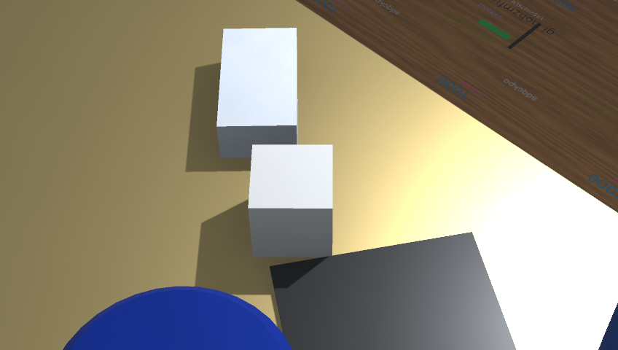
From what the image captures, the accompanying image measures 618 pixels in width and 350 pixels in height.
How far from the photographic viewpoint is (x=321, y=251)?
0.44 metres

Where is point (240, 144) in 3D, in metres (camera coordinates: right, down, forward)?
(-0.033, -0.014, 0.471)

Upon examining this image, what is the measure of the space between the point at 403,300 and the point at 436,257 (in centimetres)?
2.8

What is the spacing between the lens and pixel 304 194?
41.8 cm

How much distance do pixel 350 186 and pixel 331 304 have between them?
0.223 ft

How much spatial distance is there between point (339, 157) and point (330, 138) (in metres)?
0.01

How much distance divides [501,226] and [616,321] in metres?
0.09

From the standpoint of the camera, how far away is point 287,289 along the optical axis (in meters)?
0.43

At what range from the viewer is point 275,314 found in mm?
421

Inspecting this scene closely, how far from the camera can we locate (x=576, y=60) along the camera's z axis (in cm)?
145.7

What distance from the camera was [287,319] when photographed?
0.42 metres

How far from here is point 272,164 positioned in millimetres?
429

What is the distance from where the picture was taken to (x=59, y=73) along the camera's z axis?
51.7 cm

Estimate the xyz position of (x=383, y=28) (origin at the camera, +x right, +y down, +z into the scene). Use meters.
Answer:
(0.114, -0.223, 1.507)

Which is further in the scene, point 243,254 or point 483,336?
point 243,254

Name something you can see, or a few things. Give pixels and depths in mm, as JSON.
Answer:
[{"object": "cube", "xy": [291, 200], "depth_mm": 416}]

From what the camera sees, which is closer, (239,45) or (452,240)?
(452,240)

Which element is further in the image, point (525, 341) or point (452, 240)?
point (452, 240)
